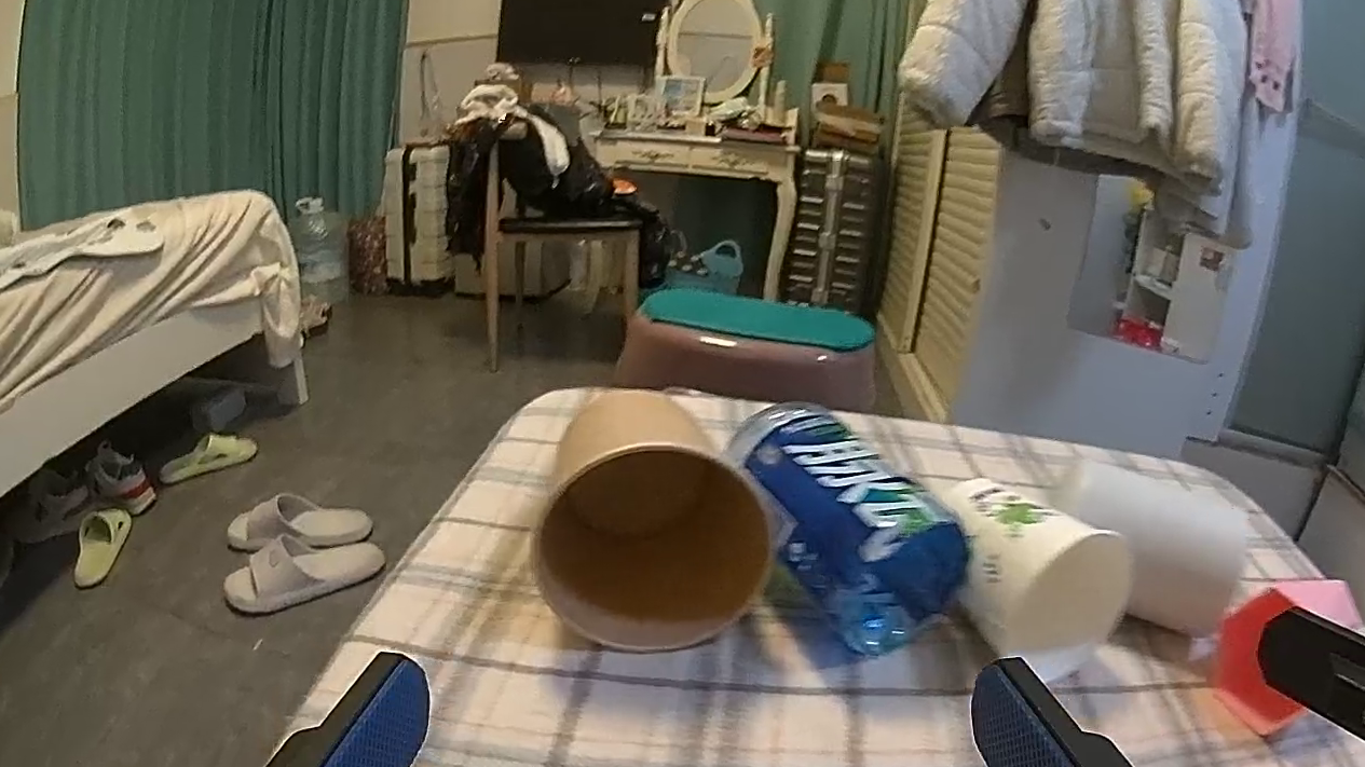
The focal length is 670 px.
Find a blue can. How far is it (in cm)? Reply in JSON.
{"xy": [870, 544], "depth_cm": 22.6}
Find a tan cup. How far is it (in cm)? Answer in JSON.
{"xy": [654, 534], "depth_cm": 30.9}
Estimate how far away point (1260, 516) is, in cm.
38.7
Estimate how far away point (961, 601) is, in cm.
26.5
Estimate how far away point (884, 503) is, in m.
0.24
